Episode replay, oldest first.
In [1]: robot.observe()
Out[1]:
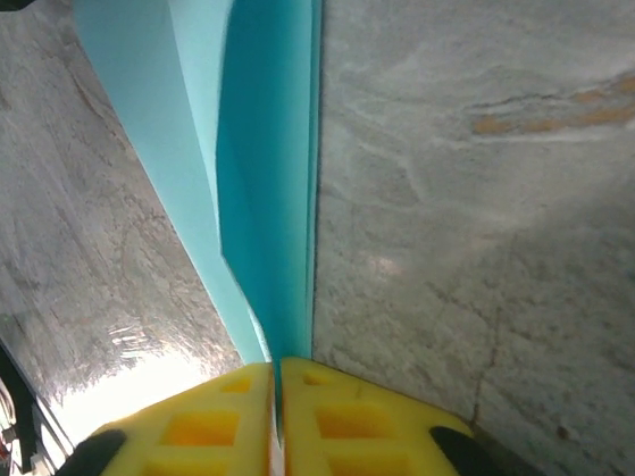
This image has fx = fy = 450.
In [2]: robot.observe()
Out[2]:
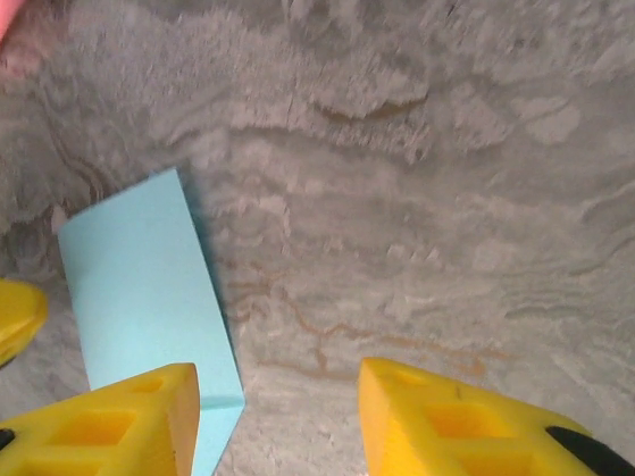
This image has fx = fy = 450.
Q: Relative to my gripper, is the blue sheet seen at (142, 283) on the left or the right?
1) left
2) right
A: 1
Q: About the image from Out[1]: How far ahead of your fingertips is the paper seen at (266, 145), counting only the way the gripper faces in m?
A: 0.015 meters.
